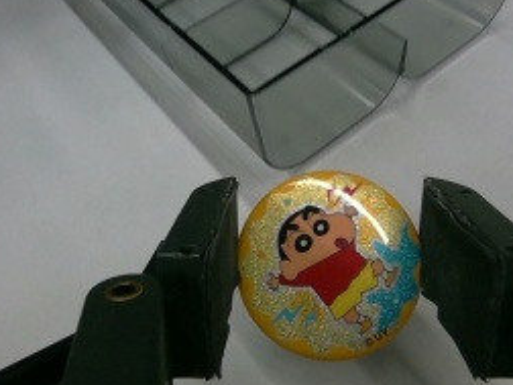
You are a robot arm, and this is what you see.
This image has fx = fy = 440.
I'm wondering whether the glittery yellow cartoon ball is less wide than 6 cm.
Yes

How far does the glittery yellow cartoon ball lie from the point of view of this shot?
8.9 cm

